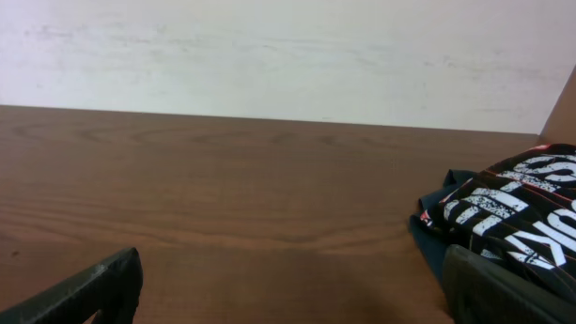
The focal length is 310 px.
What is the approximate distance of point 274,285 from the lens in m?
0.290

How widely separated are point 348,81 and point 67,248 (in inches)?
19.92

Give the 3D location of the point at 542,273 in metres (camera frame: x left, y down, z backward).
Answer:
(-0.171, 0.075, -0.203)

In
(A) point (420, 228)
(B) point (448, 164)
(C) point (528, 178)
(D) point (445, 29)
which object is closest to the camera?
(C) point (528, 178)

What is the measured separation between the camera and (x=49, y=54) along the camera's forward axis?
569mm

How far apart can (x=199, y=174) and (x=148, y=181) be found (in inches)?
2.71

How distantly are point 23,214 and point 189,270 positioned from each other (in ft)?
0.726

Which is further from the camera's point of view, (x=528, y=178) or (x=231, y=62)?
(x=231, y=62)

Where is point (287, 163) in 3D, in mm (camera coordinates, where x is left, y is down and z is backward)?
(1, 3, -483)

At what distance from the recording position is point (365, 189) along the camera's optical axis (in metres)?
0.436

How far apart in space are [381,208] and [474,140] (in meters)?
0.336

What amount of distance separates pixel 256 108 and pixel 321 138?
0.152m

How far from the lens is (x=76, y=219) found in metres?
0.351

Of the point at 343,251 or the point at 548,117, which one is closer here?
the point at 343,251

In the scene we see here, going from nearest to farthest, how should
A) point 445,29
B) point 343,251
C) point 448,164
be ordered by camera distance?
point 343,251
point 448,164
point 445,29

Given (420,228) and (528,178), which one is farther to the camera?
(420,228)

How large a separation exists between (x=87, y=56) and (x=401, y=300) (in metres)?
0.651

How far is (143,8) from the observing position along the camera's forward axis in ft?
1.730

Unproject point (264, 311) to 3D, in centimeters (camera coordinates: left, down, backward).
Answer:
(2.0, 13.1, -26.7)

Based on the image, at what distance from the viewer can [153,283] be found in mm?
285

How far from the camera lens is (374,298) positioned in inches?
11.16

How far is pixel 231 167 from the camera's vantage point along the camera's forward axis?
46.6 centimetres

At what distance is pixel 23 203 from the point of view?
0.370m
